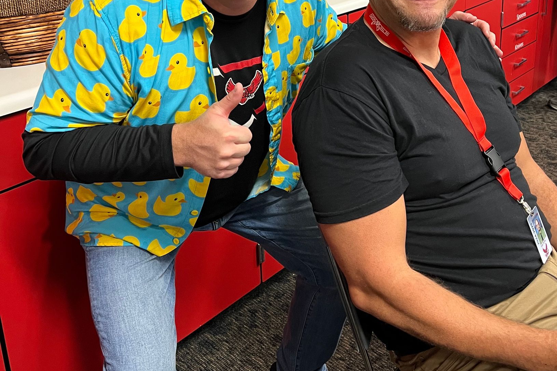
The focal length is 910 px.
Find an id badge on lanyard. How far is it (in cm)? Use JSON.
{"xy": [468, 119], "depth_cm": 157.8}
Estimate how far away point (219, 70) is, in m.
1.67
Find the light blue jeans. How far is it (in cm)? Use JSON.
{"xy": [153, 322], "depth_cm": 162.4}
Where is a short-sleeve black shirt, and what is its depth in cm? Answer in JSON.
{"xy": [419, 161], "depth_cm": 151.5}
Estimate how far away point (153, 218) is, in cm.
166.8
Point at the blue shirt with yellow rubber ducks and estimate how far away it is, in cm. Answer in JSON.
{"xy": [165, 84], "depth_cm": 161.2}
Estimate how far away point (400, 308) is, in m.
1.42
